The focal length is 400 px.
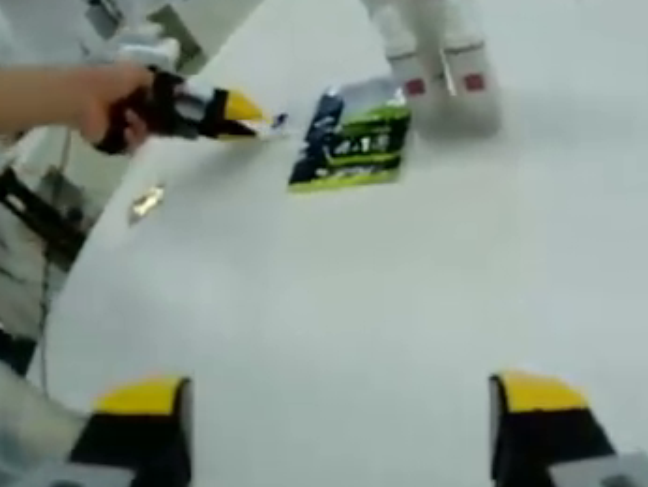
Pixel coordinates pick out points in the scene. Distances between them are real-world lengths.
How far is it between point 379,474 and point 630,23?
1.605 ft

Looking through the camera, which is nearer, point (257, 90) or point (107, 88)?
point (107, 88)

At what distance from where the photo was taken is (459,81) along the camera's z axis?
0.870 ft

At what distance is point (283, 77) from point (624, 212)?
0.471 metres

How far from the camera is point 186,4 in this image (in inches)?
95.02

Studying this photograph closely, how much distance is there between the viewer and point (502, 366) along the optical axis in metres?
0.206

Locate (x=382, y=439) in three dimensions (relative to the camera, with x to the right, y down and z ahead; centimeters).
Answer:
(3.3, 11.6, 21.0)

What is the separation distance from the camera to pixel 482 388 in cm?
20.4

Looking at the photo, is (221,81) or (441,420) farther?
(221,81)

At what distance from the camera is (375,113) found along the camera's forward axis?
0.382 metres

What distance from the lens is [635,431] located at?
0.463 ft

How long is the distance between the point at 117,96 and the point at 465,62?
334 millimetres

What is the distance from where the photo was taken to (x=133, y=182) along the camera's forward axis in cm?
57.0

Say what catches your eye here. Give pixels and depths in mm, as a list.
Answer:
- table [641, 191]: 213 mm
- green box [356, 145]: 366 mm
- upright bottles [439, 4]: 233 mm

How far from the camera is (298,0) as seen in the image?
75.1 cm

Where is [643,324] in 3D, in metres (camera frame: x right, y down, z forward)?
(0.187, 0.054, 0.173)

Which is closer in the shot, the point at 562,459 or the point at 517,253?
the point at 562,459

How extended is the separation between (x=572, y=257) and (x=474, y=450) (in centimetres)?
13.8
